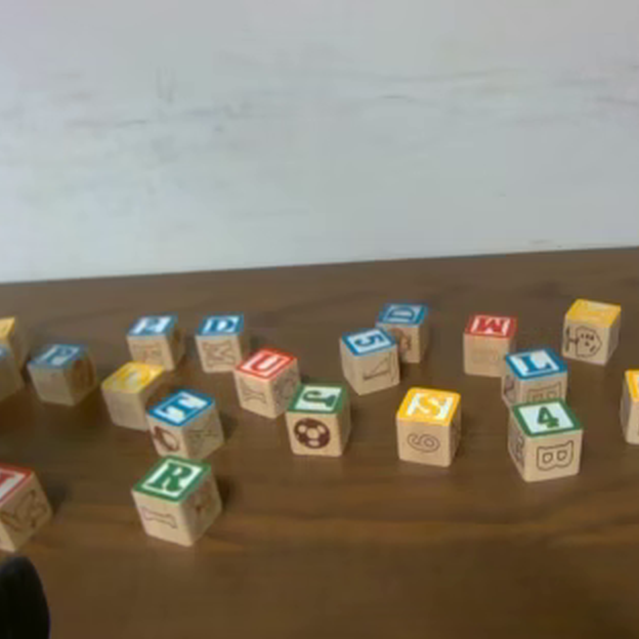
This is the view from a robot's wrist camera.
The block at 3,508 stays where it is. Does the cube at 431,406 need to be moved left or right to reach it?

left

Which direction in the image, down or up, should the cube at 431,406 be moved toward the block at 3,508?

down

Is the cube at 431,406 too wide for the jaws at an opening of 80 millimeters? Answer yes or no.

no

